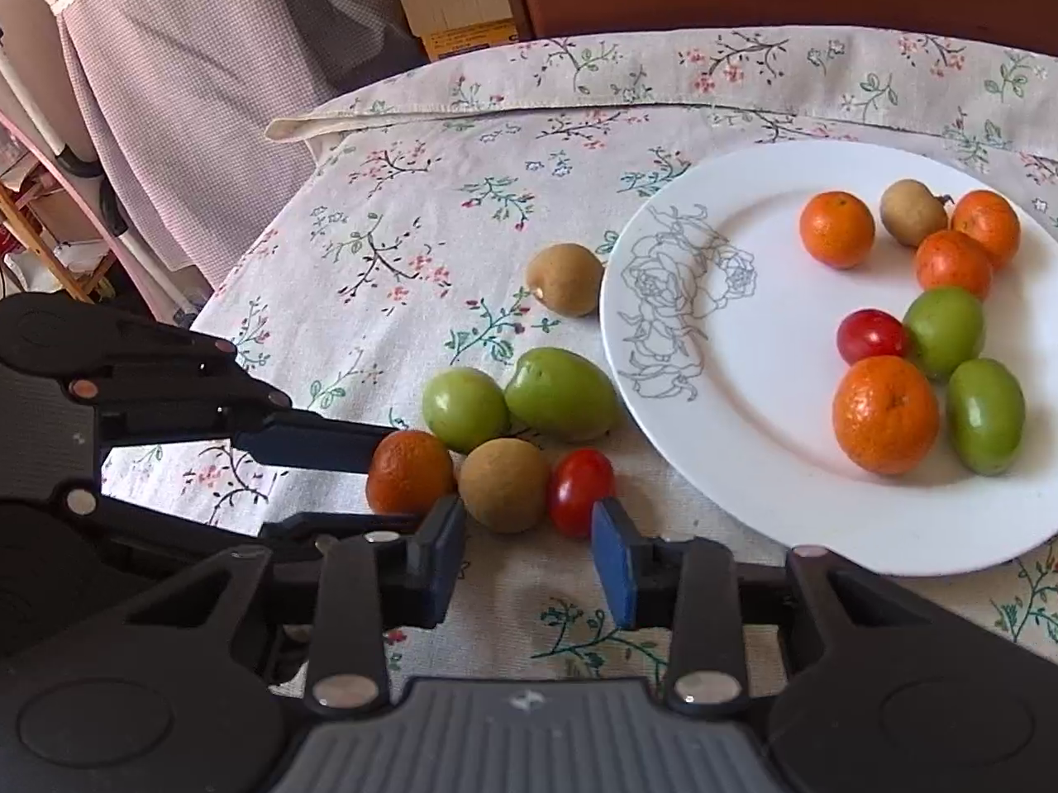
Query: From the camera's view, which side of the brown round fruit at pixel <564, 273> should you push, left or right, to slide it away from the cherry tomato at pixel <866, 334>?
Result: right
Query: Which appears later when sweeping across the photo from right to left, the red tomato at pixel <582, 479> or the cherry tomato at pixel <866, 334>?
Result: the red tomato
Query: With the camera held level facing north, which way from centre lies the white plate at pixel <720, 319>, west or east?
Result: east
